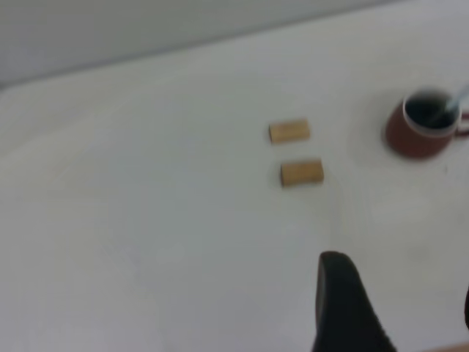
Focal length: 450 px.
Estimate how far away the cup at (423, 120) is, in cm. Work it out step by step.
Physical size ≈ 9.2 cm
Edges: (409, 95), (441, 150)
Size in pixels = √((441 - 409)² + (150 - 95)²) = 64 px
Distance from the camera = focal length × physical size / size in pixels = 450 × 9.2 / 64 = 64.7 cm
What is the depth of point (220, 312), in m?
0.629
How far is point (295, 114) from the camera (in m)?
0.743
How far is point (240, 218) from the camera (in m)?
0.681
